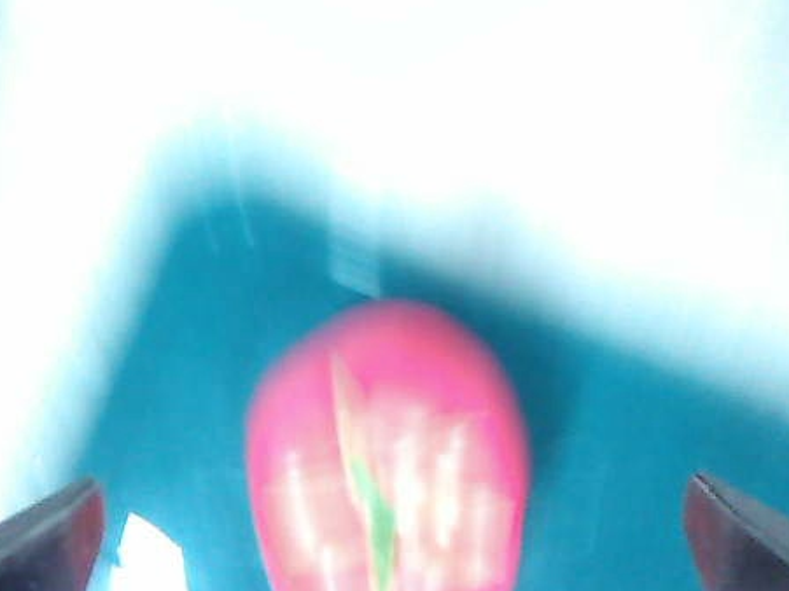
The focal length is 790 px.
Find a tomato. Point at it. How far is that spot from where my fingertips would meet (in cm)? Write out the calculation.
Where the fingertips would meet: at (399, 501), depth ≈ 12.3 cm
Tomato: at (391, 492), depth ≈ 19.5 cm
Forward = object depth − fingertip depth = 19.5 − 12.3 = 7.2 cm
Right of the fingertips ≈ -0.2 cm
Down from the fingertips ≈ 1.5 cm
Distance = √(forward² + right² + down²) = √(7.2² + (-0.2)² + 1.5²) = 7.4 cm
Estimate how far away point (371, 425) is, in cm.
20.2
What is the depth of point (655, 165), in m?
0.25
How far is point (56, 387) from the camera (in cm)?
26.0
